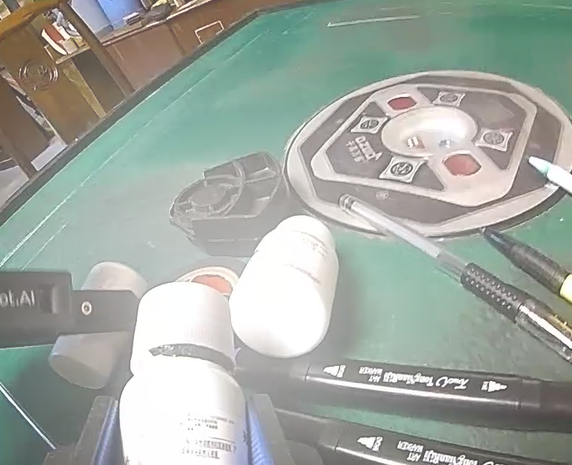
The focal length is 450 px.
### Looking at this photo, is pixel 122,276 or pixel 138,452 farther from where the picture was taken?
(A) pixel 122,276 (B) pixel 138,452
A

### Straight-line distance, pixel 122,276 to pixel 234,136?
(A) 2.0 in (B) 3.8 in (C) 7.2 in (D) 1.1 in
C

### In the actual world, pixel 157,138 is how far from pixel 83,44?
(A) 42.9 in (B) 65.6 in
B

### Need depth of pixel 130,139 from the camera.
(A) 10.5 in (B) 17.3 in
B

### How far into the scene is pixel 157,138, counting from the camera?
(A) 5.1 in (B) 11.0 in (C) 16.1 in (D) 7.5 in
C

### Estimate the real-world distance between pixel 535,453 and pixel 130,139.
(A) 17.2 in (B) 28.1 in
A

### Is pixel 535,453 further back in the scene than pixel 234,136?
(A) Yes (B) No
B

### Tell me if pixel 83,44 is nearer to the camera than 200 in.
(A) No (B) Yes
B

